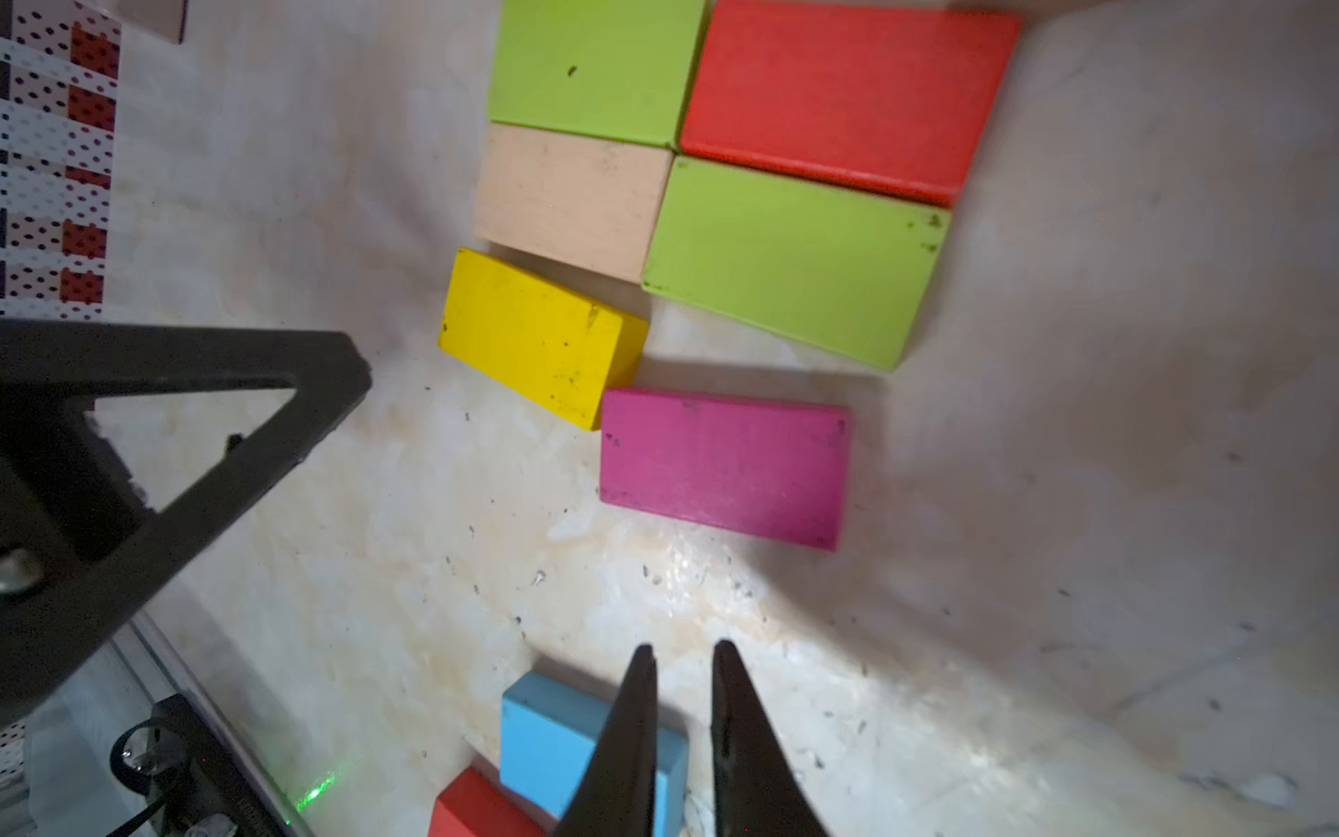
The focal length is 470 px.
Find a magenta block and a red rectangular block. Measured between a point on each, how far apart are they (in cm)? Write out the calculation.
Magenta block: pixel (732, 463), depth ~ 10.9 cm
Red rectangular block: pixel (839, 94), depth ~ 9.4 cm
Offset in the image plane ~ 7.3 cm
Depth offset = 10.9 - 9.4 = 1.5 cm
Distance = sqrt(offset in the image plane**2 + depth offset**2) = sqrt(7.3**2 + 1.5**2) = 7.5 cm
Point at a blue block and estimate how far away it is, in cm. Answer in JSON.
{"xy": [555, 716], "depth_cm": 14.0}
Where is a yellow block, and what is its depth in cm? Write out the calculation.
Pixel: (537, 335)
Edge pixels: (514, 390), (558, 285)
Size in pixels = sqrt((558 - 514)**2 + (390 - 285)**2) = 114 px
True size ~ 3.0 cm
Depth = focal length * true size / size in pixels = 470 * 3.0 / 114 = 12.4 cm
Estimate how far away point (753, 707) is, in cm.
7.9
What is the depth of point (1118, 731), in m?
0.095
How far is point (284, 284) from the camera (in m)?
0.202
